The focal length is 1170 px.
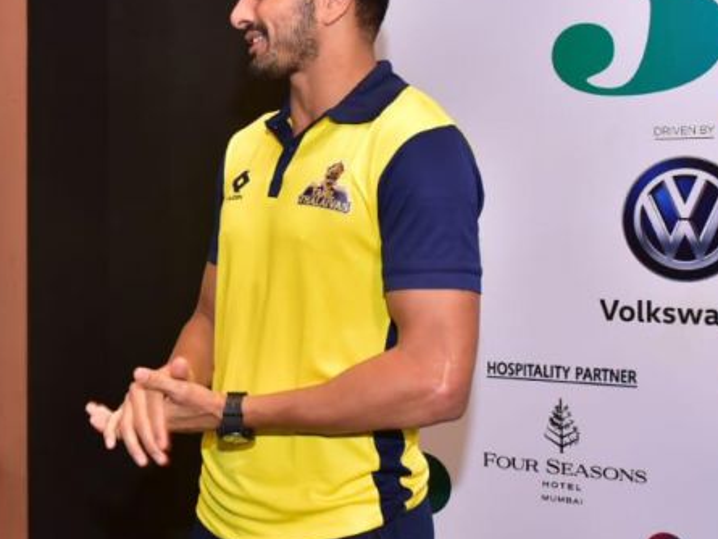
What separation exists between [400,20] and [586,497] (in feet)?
3.46

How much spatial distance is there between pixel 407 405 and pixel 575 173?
0.90 metres

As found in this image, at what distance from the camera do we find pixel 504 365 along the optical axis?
8.01 ft

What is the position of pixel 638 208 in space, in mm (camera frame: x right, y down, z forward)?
(532, -118, 2299)

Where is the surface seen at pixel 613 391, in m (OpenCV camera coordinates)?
(0.49, 0.23, 2.34)

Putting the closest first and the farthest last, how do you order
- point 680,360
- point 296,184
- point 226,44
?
point 296,184
point 680,360
point 226,44

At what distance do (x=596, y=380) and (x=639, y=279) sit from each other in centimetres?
22

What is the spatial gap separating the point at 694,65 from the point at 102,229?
156cm

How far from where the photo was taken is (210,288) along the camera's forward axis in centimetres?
209

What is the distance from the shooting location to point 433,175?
1.66m

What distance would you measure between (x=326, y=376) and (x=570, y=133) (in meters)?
0.88

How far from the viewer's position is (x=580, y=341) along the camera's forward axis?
2362 mm

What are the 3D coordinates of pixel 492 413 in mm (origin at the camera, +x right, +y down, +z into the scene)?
(274, 297, 2468)

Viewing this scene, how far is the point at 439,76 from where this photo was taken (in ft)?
8.11

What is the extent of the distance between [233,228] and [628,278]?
84 cm

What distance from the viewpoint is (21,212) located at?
2.79 metres

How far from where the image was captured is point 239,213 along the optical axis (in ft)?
6.21

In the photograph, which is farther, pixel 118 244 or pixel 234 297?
pixel 118 244

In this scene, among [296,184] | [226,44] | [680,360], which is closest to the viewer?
[296,184]

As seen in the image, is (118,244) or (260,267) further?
(118,244)

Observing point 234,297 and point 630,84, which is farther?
point 630,84

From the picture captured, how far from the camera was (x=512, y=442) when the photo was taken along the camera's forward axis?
8.03 feet

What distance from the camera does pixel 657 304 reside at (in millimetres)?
2294
